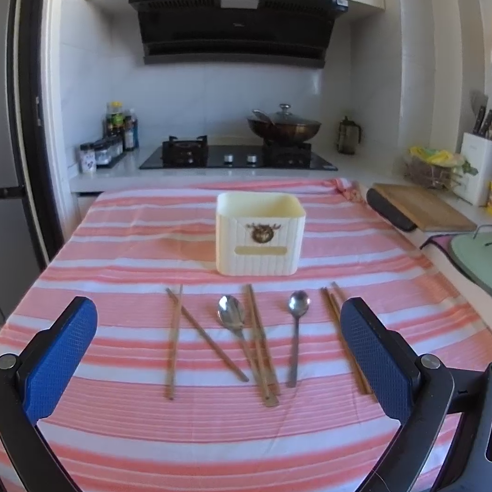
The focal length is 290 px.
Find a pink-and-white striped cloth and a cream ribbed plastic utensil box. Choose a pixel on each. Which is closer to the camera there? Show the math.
Pink-and-white striped cloth: at (211, 451), depth ≈ 23.2 cm
Cream ribbed plastic utensil box: at (257, 227), depth ≈ 48.8 cm
Compare the depths: 23.2 < 48.8
Closer: pink-and-white striped cloth
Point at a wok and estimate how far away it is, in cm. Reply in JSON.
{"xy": [284, 127], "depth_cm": 103.8}
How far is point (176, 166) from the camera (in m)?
1.051
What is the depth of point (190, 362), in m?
0.351
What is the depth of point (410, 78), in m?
0.852
